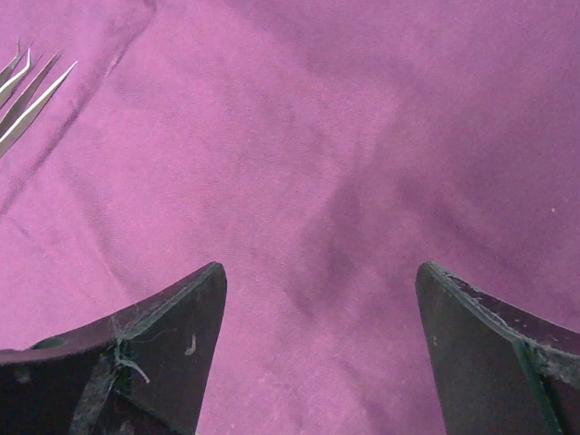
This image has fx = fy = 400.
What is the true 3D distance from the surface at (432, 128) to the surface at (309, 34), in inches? That's roughly 3.7 in.
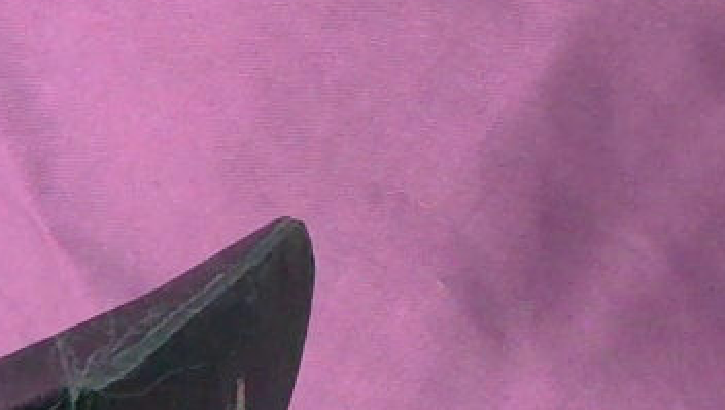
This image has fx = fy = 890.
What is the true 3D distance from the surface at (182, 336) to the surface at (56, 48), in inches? That's roughly 7.9 in.
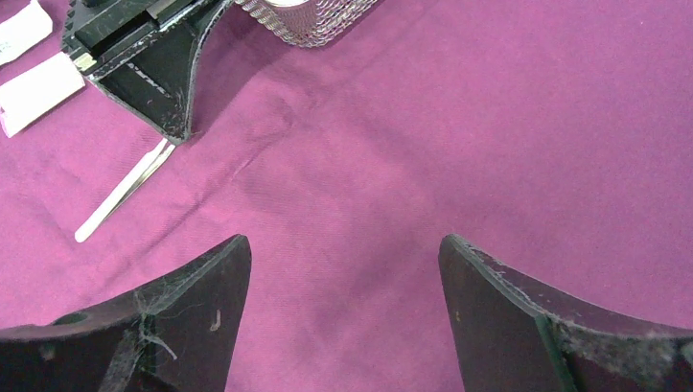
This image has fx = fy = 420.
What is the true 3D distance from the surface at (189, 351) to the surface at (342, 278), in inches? That's roughly 7.3 in.
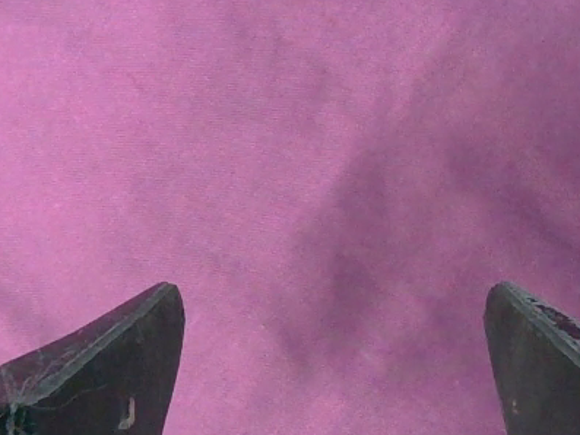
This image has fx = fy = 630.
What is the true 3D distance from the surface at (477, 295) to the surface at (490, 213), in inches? That's roughly 1.1 in.
